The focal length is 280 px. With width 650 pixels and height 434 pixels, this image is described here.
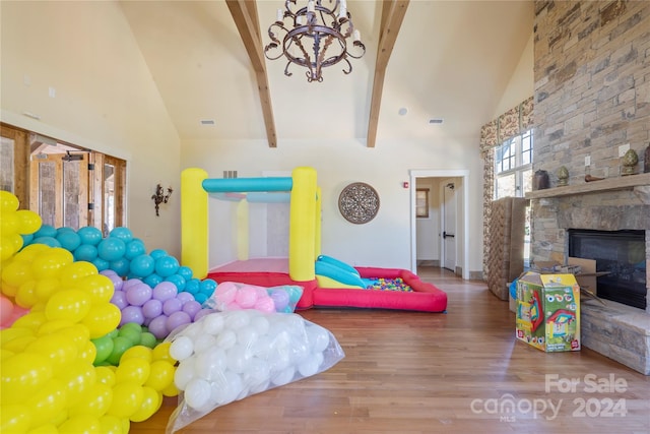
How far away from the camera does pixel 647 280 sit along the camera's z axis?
2.24 meters

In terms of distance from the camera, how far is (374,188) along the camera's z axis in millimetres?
5477

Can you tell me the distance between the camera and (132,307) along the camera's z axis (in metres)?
2.22

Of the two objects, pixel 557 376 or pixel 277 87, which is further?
pixel 277 87

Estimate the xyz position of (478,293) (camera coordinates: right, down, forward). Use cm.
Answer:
(234, 116, 428)

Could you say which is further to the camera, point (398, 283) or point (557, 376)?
point (398, 283)

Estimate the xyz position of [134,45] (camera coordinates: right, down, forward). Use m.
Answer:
(-2.84, -2.56, 4.20)

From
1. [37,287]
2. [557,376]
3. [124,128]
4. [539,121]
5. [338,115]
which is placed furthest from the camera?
[338,115]

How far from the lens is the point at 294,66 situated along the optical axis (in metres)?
4.43

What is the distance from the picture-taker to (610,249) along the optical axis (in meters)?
2.68

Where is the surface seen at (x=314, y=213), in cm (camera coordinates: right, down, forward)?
(-13, -4, 336)

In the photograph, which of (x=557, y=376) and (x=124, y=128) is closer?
(x=557, y=376)

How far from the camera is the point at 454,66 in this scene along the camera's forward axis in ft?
14.2

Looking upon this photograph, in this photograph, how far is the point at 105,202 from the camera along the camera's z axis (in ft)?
12.7

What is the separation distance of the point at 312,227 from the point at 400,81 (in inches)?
118

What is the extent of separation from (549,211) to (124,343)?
4230mm

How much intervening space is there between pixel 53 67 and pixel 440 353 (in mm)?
4810

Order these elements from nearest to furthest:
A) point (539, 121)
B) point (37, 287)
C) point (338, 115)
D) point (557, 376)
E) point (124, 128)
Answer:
point (37, 287)
point (557, 376)
point (539, 121)
point (124, 128)
point (338, 115)

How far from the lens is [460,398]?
1740mm

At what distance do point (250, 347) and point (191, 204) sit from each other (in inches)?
85.8

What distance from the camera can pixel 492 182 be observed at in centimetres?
495

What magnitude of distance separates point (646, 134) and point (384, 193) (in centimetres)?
351

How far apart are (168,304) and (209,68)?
3771 mm
